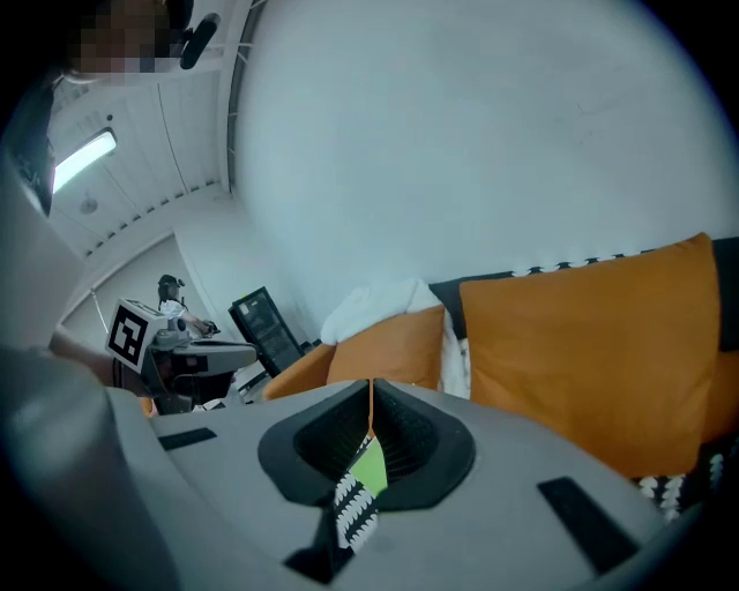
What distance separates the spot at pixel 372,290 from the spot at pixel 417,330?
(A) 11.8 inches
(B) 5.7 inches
A
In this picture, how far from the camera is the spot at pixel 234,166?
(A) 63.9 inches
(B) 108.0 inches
A
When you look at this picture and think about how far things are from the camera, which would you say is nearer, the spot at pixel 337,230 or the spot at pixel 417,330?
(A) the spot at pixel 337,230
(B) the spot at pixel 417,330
B
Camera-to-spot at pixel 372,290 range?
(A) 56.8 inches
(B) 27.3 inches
B
